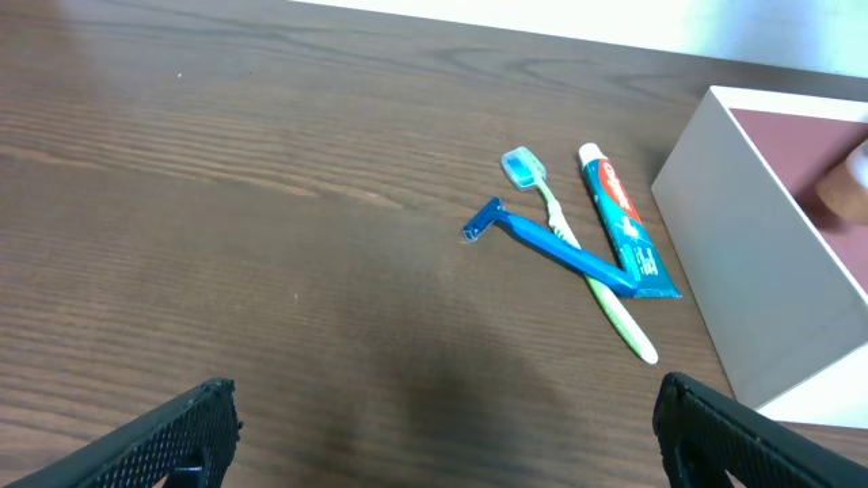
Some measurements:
Q: How far apart are the jaw tips and the box near [776, 270]? (in centimeters) Answer in JSON.
A: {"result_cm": 21.7}
Q: Can you tell me the distance from the gripper's fingers to the bottle near [842, 187]? (in centimeters) Answer in JSON.
A: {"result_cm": 35.8}
